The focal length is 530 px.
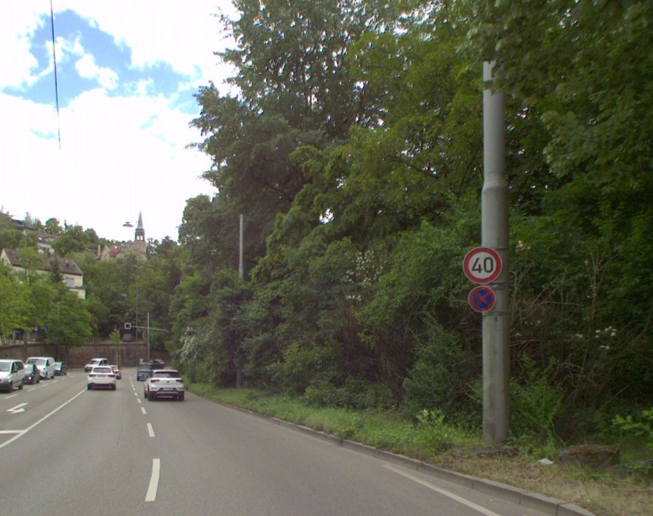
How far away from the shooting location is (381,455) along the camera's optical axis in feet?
28.5

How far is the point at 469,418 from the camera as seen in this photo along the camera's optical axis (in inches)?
397

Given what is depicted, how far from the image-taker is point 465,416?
1025 cm

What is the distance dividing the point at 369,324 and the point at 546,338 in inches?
206

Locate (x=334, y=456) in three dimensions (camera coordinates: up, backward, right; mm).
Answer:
(-3433, -8895, 139)

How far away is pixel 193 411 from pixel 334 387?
6595 mm

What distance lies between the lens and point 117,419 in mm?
15377

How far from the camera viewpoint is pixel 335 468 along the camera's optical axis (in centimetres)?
783

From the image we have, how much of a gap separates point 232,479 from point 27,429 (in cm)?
898

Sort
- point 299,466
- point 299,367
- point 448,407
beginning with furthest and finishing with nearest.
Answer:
point 299,367, point 448,407, point 299,466

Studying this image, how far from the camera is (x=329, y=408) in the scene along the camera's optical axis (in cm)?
1278

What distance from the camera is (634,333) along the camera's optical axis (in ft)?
36.1

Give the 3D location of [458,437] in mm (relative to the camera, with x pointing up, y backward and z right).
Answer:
(-3158, -9306, 2309)

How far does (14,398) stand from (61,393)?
382 cm

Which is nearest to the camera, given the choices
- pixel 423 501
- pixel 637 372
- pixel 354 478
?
pixel 423 501

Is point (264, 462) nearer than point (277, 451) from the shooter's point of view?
Yes

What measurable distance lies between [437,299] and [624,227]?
4.44 metres

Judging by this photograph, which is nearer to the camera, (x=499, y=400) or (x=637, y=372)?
(x=499, y=400)

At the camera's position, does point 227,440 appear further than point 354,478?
Yes

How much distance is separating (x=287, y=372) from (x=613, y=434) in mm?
10414

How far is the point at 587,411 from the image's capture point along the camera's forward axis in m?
11.0

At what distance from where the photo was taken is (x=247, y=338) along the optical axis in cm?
2111

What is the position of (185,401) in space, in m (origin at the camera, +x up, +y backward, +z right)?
(-6.74, -24.04, -6.89)
